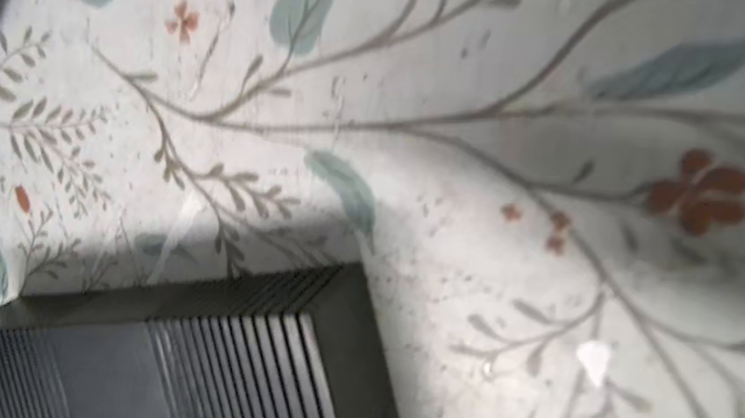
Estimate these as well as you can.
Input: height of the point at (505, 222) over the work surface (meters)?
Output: 0.000 m.
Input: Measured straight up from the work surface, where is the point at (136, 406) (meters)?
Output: 0.025 m.
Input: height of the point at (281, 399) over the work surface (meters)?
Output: 0.027 m.
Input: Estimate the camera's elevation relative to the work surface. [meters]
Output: 0.131 m.
